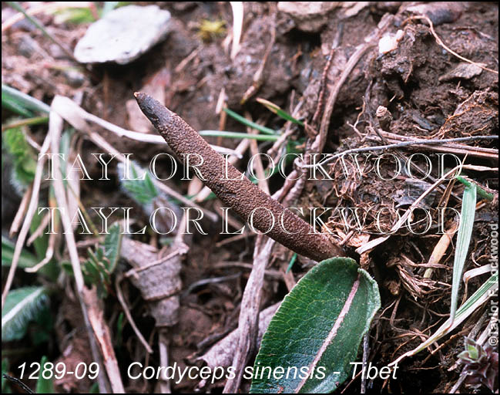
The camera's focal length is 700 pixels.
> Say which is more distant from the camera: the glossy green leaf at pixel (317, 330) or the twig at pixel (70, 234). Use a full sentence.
Of the two, the glossy green leaf at pixel (317, 330) and the twig at pixel (70, 234), the farther is the twig.
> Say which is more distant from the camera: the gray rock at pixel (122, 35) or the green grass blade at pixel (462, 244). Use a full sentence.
Of the two, the gray rock at pixel (122, 35) and the green grass blade at pixel (462, 244), the farther is the gray rock.
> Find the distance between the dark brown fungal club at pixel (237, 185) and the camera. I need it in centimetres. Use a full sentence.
In this image, the depth of the dark brown fungal club at pixel (237, 185) is roughly 10.2 centimetres.
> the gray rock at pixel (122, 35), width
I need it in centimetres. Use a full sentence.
The estimated width of the gray rock at pixel (122, 35) is 1.1 centimetres.
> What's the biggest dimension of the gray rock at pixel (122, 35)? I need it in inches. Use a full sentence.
The true length of the gray rock at pixel (122, 35), not its pixel size, is 0.8 inches.
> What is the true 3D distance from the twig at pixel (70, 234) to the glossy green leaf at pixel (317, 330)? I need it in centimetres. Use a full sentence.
As the crow flies, the twig at pixel (70, 234) to the glossy green leaf at pixel (317, 330) is 5.3 centimetres.
